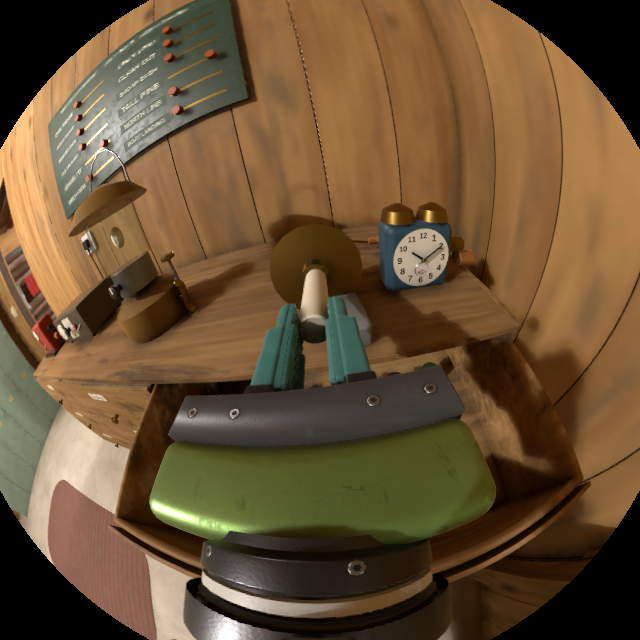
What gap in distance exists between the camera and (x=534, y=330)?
1.055 feet

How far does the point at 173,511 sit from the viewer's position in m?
0.032

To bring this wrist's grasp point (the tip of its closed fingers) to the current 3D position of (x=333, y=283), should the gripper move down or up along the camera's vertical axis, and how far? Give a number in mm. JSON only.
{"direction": "up", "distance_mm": 44}

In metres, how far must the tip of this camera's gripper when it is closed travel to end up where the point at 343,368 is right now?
0.072

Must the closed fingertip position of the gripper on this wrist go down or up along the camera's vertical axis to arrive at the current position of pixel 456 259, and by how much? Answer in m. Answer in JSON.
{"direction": "up", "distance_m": 0.091}

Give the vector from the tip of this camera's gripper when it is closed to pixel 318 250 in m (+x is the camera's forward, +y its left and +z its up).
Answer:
(0.095, -0.002, 0.080)

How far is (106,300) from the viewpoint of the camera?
436mm

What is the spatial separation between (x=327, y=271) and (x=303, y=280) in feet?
0.092

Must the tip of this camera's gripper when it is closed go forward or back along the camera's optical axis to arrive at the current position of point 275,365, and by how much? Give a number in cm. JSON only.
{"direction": "back", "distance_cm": 6.0}

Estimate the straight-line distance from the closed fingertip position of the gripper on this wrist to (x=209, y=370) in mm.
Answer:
170

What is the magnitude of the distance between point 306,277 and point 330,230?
69mm

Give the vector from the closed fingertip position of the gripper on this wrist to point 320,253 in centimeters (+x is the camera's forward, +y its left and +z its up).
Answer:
(9.7, -0.4, 7.7)

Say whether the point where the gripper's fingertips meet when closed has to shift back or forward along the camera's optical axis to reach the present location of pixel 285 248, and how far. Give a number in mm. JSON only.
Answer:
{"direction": "forward", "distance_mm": 95}

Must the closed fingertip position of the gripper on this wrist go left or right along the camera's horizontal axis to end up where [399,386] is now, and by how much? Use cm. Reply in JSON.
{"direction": "right", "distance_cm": 2.8}

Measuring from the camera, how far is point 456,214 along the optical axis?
54.4 centimetres

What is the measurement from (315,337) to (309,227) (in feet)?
0.523

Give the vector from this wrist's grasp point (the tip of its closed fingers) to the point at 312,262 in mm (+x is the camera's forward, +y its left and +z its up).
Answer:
(85, 5, 63)

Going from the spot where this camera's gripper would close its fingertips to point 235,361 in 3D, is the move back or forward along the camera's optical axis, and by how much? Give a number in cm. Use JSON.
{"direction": "forward", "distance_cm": 9.2}

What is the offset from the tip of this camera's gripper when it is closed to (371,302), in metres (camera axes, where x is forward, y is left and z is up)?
(0.137, -0.073, 0.022)

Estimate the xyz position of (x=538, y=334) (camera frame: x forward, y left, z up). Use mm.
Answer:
(309, -483, -32)
